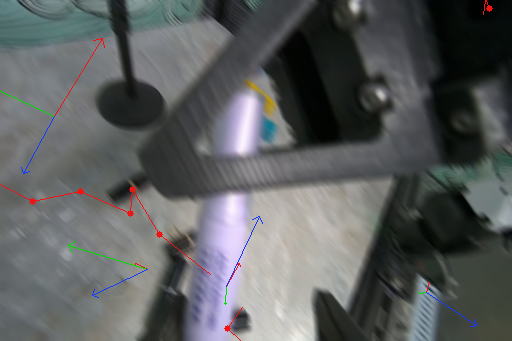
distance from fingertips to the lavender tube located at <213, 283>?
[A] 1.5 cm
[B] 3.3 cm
B
